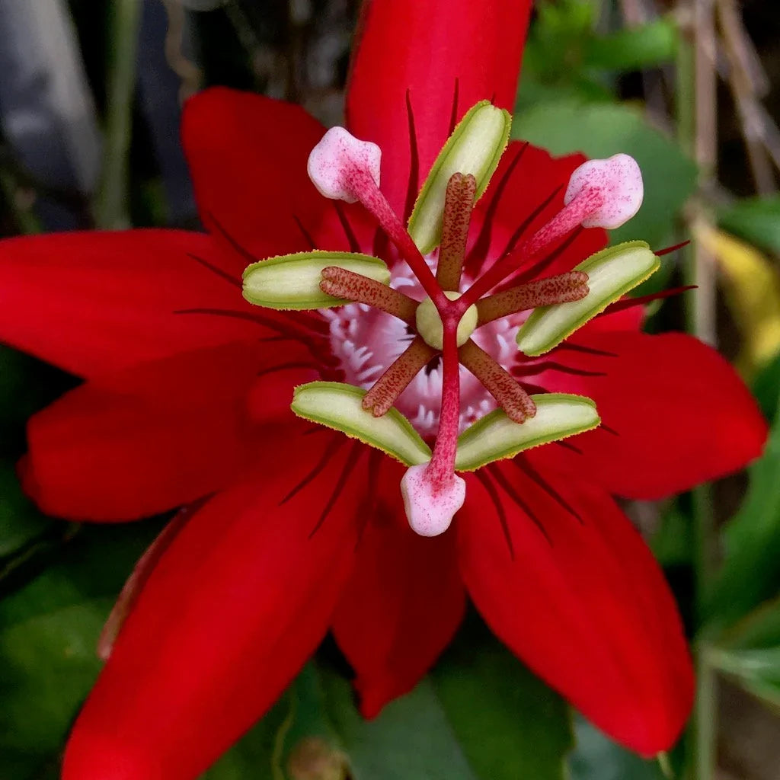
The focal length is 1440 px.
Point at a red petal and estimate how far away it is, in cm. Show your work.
Location: (580, 605)
Opposite edges: (484, 474), (678, 733)
Apparent span = √((678 − 484)² + (733 − 474)²) = 324 px
Actual span ≈ 3.4 cm
Depth = focal length × actual span ÷ apparent span = 1440 × 3.4 ÷ 324 = 15.1 cm
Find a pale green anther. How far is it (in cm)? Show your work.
Location: (463, 159)
Opposite edges: (413, 238), (497, 107)
Apparent span = √((497 − 413)² + (238 − 107)²) = 156 px
Actual span ≈ 1.5 cm
Depth = focal length × actual span ÷ apparent span = 1440 × 1.5 ÷ 156 = 13.8 cm
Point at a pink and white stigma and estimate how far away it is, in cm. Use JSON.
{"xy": [608, 190], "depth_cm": 13.8}
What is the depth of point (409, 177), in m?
0.149
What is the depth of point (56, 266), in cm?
13.9
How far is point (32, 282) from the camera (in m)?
0.138
